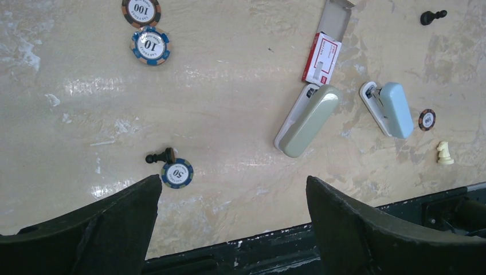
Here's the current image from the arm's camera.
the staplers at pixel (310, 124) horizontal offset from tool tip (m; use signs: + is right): 0.089
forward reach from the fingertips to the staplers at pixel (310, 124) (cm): 14.2
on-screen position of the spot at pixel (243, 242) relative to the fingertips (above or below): below
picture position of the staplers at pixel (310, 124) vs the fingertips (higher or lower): higher
